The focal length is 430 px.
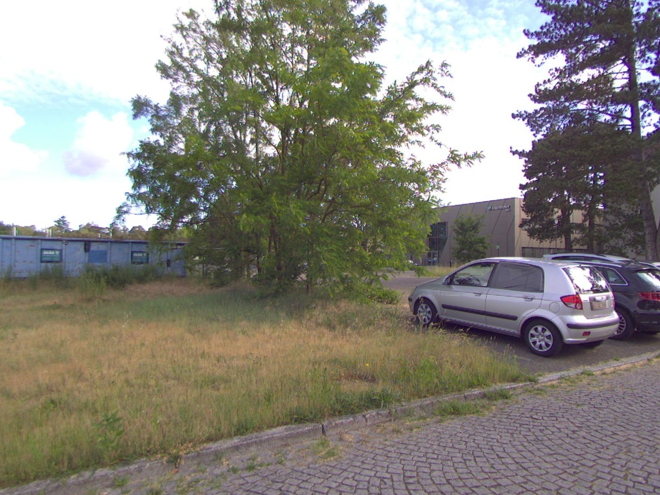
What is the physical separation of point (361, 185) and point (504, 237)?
59462mm

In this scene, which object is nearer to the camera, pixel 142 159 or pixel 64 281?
pixel 142 159

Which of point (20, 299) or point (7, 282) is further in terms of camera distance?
point (7, 282)

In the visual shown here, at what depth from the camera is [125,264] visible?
46.4ft

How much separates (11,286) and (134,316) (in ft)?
23.9

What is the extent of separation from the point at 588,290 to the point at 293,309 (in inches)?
212

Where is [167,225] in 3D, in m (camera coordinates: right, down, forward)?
(-5.32, -0.69, 13.81)

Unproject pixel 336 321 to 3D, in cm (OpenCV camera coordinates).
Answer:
(12, 138, 830)

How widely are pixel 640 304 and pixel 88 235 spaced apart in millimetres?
16742

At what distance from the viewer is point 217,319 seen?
8509 millimetres

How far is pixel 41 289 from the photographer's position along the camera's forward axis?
12928 millimetres

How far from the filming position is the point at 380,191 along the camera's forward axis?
931cm

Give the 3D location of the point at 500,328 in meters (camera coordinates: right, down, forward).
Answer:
(2.99, 1.37, 7.59)

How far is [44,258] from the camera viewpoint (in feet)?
49.2

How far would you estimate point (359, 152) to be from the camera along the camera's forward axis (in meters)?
9.94

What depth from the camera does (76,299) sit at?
35.2ft

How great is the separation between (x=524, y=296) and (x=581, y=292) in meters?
0.80

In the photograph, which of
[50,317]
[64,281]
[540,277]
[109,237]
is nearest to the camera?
[540,277]

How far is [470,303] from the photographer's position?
26.0ft

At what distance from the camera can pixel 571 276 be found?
7864 millimetres

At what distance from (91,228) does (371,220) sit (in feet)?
44.2

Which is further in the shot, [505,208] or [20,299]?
[505,208]

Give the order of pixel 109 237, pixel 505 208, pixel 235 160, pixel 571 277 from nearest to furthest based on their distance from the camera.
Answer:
pixel 571 277, pixel 235 160, pixel 109 237, pixel 505 208
